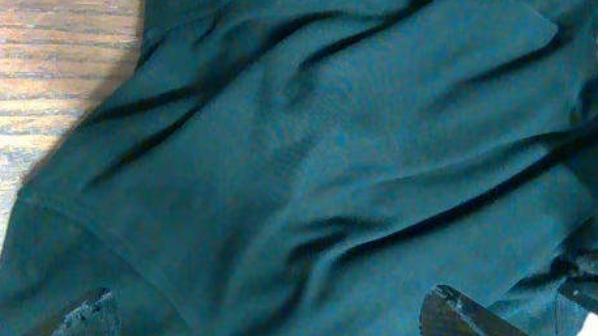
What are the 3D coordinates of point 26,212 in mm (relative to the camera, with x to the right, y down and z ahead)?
(-158, 26, 236)

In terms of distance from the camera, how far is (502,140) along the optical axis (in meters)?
0.34

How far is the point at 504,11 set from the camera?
1.091 feet

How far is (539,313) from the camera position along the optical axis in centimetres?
35.8

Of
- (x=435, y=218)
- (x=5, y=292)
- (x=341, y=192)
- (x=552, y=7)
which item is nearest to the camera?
(x=5, y=292)

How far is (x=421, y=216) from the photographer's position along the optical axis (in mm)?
321

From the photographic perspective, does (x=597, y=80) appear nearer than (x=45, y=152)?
No

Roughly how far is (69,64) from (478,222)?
1.017 feet

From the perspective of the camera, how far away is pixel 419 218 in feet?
1.05

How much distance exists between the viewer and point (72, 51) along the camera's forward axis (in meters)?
0.24

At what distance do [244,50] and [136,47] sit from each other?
0.225ft

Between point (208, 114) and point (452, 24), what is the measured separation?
0.20 meters

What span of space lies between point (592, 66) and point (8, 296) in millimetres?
468

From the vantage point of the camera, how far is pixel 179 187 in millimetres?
260

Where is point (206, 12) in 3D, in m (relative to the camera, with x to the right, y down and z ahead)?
(-0.059, -0.099, 0.265)

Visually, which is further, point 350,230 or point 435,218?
point 435,218

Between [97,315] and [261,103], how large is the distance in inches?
7.96

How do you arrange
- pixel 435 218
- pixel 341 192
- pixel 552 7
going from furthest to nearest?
pixel 552 7 > pixel 435 218 > pixel 341 192

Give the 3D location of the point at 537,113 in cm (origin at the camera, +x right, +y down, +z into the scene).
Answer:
(19.2, -4.5, 35.3)

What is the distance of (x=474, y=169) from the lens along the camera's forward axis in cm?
34.0

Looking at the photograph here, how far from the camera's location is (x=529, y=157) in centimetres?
36.1

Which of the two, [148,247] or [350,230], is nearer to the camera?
[148,247]

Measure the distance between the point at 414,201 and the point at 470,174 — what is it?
5.6 centimetres
